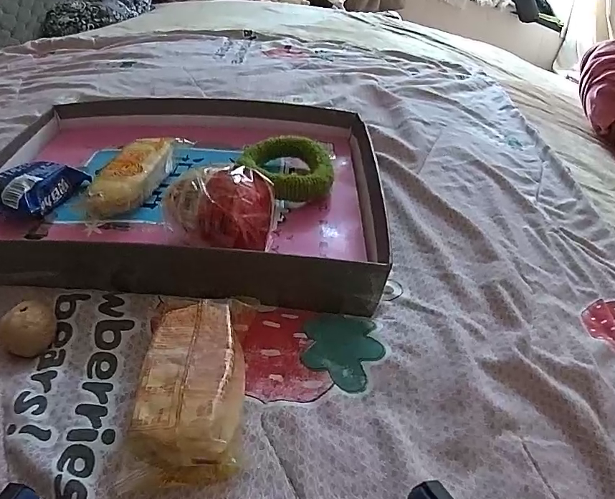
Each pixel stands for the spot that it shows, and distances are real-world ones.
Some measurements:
The point at [583, 449] and the point at [20, 354]: distance? Tell me briefly.
Around 30.5 cm.

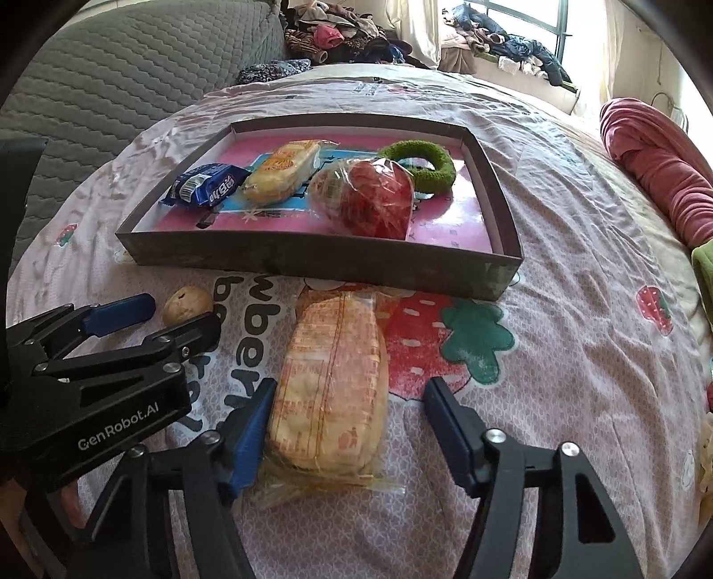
The point at [281, 148] and the point at [217, 480]: distance? Tell me briefly.
Around 24.4 cm.

